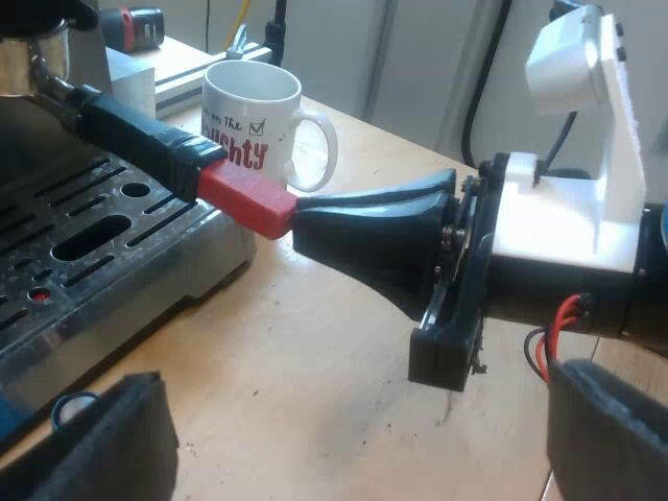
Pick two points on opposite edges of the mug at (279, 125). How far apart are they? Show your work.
True size ≈ 12.1 cm
Opposite edges: (202, 89), (337, 153)
Size in the image = √((337 − 202)² + (153 − 89)²) = 149 px
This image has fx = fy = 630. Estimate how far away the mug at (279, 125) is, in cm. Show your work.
Depth = focal length × true size / size in the image = 630 × 12.1 / 149 = 51.2 cm
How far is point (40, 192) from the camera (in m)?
0.417
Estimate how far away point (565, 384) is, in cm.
11.1
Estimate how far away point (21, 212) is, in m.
0.399
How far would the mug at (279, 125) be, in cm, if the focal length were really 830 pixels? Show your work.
Depth = focal length × true size / size in the image = 830 × 12.1 / 149 = 67.4 cm
